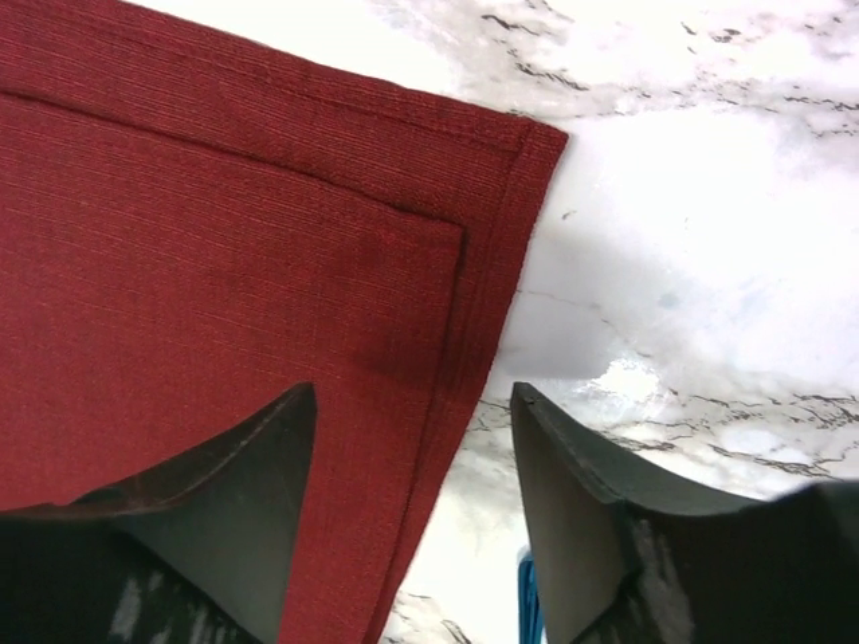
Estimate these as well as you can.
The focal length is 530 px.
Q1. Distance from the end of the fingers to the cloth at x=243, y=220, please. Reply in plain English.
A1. From the fingertips, the distance to the cloth at x=243, y=220 comes to 7.0 centimetres.

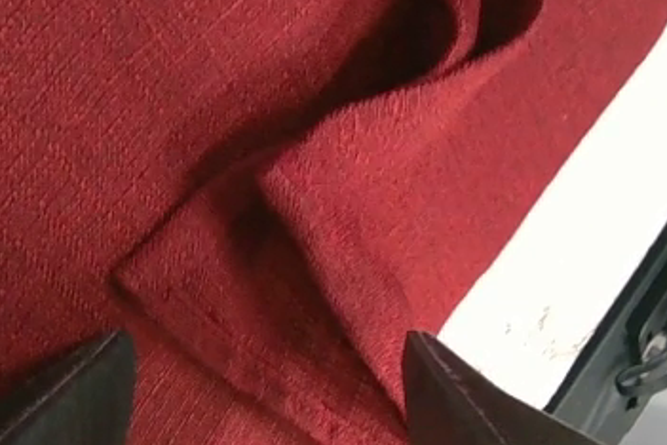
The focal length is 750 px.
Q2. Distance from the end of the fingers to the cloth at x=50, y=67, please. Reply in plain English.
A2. From the fingertips, the distance to the cloth at x=50, y=67 comes to 6.6 centimetres.

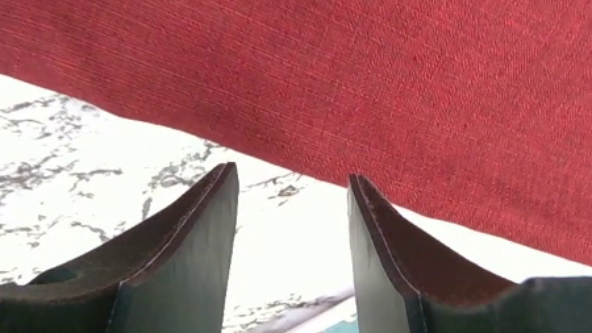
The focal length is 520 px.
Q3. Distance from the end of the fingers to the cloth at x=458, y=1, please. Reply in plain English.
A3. From the fingertips, the distance to the cloth at x=458, y=1 comes to 9.1 centimetres.

